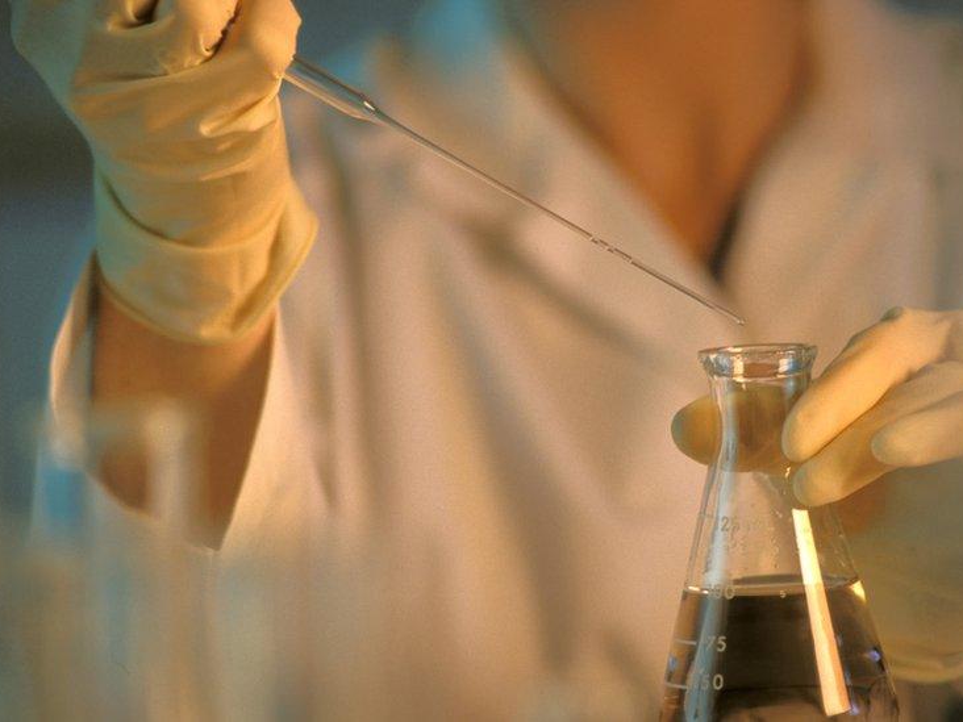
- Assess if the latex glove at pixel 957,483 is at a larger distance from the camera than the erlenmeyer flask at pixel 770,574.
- Yep.
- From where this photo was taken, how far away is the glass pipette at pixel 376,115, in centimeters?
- 59.7 centimeters.
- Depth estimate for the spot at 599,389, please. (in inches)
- 26.6 inches.
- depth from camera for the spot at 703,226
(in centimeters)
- 67.6 centimeters.
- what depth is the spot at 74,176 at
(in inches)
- 25.9 inches.
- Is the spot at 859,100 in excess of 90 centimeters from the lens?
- Nope.
